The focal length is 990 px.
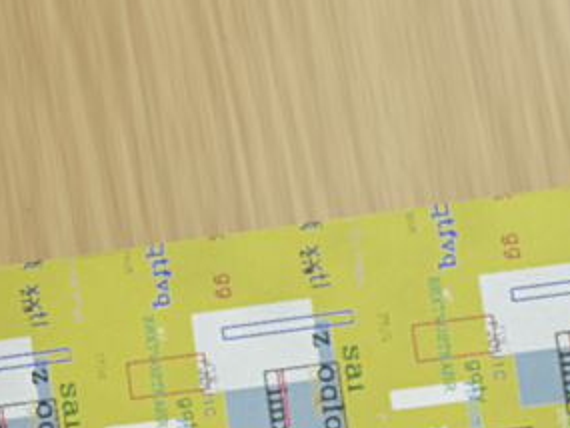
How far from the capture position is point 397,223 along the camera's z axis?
0.763 ft

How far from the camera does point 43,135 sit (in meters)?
0.26

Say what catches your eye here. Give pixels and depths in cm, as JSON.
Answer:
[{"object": "book", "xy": [419, 417], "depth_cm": 23.1}]

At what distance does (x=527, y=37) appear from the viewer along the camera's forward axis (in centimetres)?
24.7

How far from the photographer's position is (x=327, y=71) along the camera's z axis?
0.822 ft

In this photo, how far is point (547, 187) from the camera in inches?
9.68

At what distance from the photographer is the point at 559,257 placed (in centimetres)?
23.0
